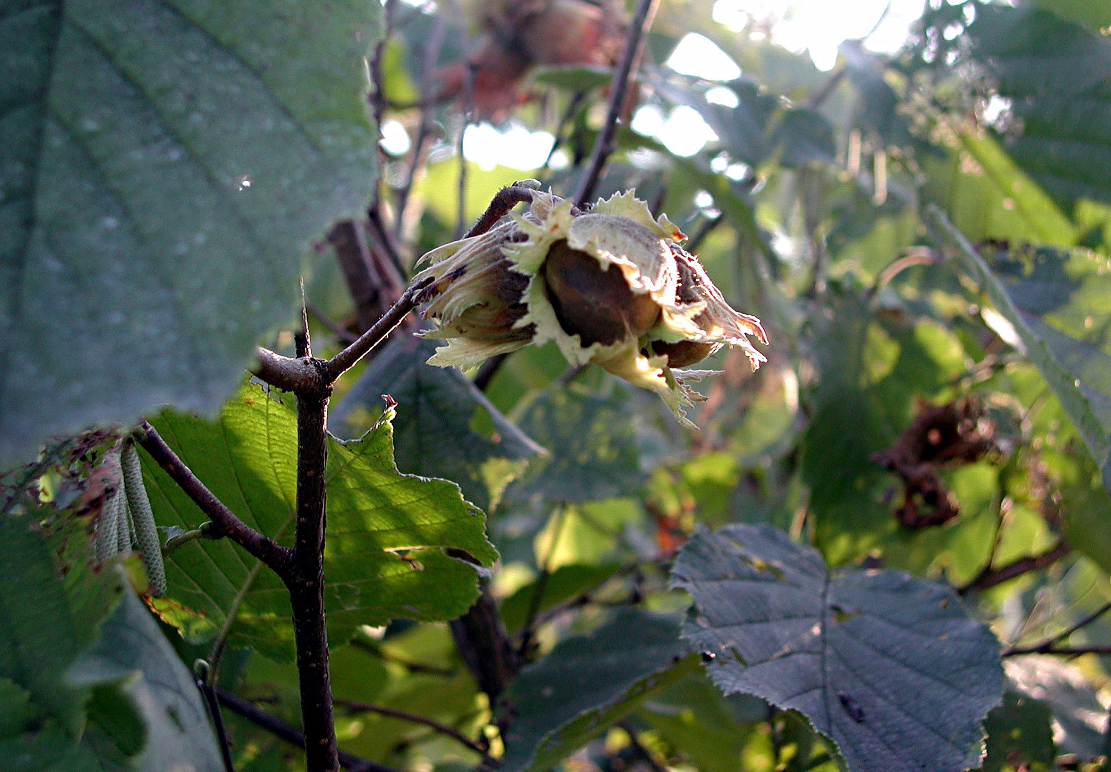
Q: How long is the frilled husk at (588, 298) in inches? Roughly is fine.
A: 2 inches.
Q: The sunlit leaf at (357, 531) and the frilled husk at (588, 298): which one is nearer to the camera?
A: The frilled husk.
